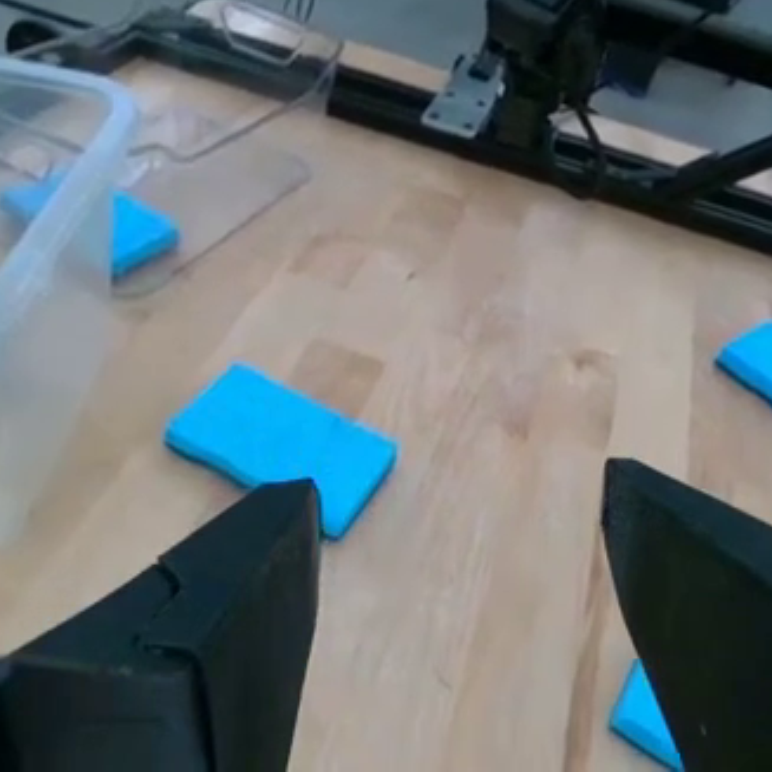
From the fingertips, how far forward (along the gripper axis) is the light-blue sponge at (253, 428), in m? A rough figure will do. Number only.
0.26
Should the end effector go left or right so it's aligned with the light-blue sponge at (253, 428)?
left
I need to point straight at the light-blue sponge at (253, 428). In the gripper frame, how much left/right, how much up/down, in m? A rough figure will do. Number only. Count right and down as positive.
-0.08, 0.11
